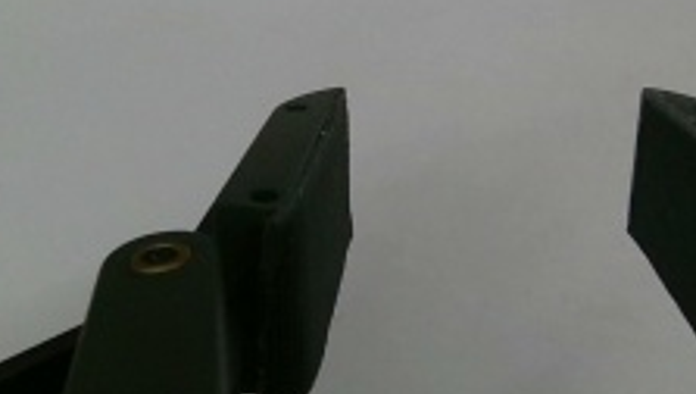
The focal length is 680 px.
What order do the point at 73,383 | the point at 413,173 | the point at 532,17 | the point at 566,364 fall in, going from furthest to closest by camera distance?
the point at 532,17 → the point at 413,173 → the point at 566,364 → the point at 73,383

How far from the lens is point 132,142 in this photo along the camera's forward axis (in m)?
0.20

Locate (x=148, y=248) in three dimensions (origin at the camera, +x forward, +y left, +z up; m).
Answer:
(0.078, 0.021, -0.005)

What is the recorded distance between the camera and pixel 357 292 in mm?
175

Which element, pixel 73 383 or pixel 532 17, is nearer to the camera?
pixel 73 383

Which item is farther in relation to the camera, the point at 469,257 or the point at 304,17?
the point at 304,17

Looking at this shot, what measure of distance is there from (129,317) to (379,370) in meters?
0.11

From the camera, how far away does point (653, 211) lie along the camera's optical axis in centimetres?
9.9

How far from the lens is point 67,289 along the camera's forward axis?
17.7 centimetres

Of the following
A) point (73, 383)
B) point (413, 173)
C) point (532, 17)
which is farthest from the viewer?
point (532, 17)

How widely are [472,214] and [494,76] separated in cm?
4.9

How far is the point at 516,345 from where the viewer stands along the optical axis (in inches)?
6.60

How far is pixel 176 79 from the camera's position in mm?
206

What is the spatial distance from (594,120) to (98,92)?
0.15 m

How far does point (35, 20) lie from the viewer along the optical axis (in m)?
0.22

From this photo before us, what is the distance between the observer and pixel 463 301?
6.83 inches

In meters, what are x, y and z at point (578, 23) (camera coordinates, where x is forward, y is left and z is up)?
(0.216, -0.077, 0.058)

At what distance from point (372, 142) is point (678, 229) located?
113 millimetres

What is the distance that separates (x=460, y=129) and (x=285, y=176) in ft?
0.40

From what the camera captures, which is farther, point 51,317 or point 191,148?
point 191,148

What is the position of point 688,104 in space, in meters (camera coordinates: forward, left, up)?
(0.095, -0.051, 0.014)

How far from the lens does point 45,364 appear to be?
0.07 metres

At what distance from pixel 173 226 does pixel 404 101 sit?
73 millimetres
